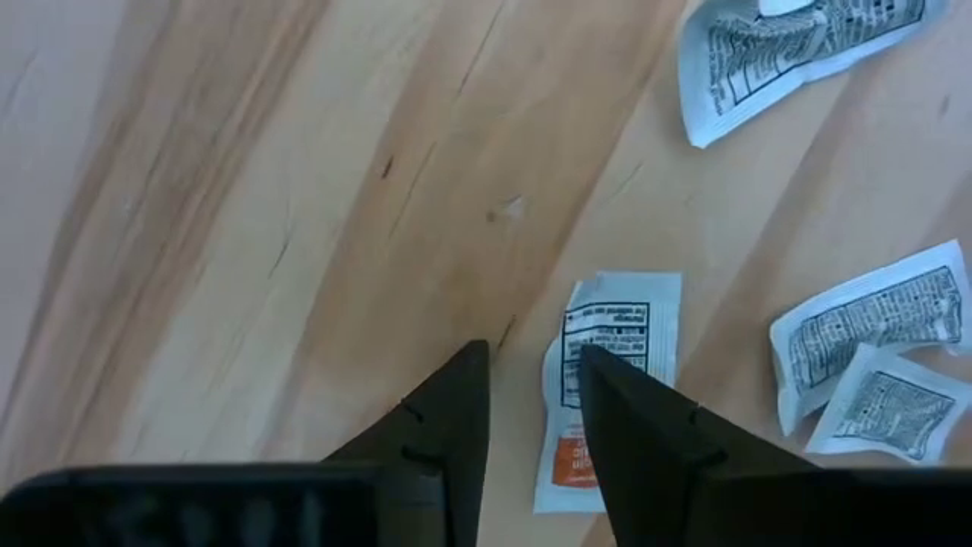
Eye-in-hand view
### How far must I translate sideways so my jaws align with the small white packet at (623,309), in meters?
right: 0.021m

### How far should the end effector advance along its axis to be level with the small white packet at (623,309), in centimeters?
1.0cm

